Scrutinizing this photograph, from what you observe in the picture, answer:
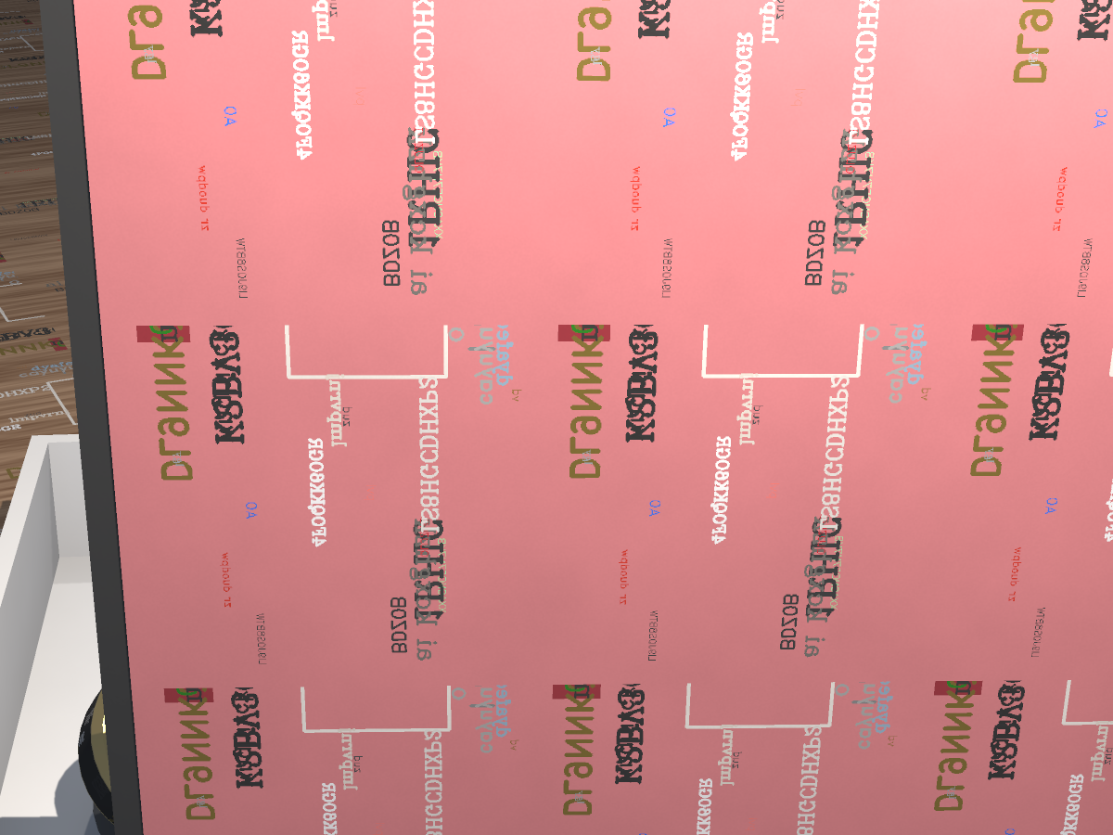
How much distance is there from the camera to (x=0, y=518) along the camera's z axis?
119.7 cm

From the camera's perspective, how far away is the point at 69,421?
132.6 centimetres

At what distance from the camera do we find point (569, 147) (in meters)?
0.55

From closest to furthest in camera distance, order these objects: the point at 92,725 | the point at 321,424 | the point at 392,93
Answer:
the point at 392,93, the point at 321,424, the point at 92,725

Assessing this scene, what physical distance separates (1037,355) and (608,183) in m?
0.14

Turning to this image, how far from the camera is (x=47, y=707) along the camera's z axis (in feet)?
3.29

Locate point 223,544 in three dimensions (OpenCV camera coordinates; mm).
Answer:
(-98, 37, 591)

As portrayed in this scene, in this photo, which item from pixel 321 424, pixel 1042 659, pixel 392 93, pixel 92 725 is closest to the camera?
pixel 392 93

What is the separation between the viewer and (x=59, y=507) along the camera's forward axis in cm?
113.4

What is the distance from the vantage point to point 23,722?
3.248 ft

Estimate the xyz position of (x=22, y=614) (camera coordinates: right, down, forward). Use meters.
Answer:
(-0.269, 0.099, 1.013)

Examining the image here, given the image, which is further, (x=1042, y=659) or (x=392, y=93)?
(x=1042, y=659)

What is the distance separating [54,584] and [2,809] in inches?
8.47

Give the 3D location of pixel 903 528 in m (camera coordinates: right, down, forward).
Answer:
(0.103, 0.033, 0.598)

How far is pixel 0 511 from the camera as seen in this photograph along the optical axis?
3.953 feet

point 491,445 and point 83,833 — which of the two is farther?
point 83,833

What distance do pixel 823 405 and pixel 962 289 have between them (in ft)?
0.17

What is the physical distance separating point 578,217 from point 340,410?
89 mm

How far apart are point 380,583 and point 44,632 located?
1.719ft

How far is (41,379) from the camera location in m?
1.39

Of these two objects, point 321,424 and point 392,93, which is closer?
point 392,93

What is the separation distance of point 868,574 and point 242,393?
0.635 ft

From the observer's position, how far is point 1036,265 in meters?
0.57
